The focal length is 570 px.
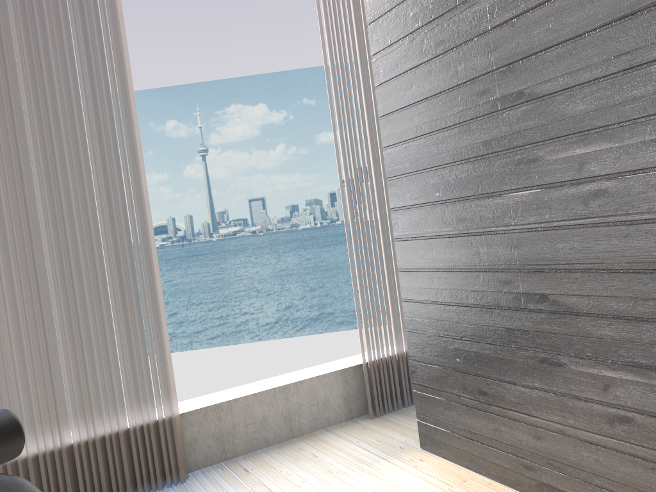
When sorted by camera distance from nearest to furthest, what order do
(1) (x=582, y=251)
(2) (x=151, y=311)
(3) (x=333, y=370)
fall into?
(1) (x=582, y=251) → (2) (x=151, y=311) → (3) (x=333, y=370)

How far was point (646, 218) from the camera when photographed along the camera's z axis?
1.42 metres

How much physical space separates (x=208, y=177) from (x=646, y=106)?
31197mm

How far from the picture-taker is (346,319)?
104ft

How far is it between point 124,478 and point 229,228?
97.7 ft

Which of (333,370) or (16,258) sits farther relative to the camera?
(333,370)

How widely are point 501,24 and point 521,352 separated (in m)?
1.03

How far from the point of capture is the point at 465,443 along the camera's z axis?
213 cm

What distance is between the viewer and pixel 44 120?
2146 millimetres

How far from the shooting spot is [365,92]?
2.87 metres

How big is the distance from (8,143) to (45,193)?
8.8 inches

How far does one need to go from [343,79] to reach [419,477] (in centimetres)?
184

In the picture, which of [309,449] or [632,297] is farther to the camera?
[309,449]

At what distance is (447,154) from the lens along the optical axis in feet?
6.61

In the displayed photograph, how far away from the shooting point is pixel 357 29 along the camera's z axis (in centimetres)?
286

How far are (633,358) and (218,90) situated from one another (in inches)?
1256

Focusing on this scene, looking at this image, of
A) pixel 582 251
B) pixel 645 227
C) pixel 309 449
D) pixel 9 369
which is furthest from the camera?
pixel 309 449

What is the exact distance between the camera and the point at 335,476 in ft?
7.29

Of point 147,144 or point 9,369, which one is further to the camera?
point 147,144

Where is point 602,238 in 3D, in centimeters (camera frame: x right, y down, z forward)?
(74, -2, 153)

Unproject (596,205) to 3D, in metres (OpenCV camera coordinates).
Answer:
(0.73, -0.11, 1.54)

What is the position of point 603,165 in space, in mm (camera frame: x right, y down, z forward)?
(730, -213, 1504)

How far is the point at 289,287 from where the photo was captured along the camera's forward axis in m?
31.7
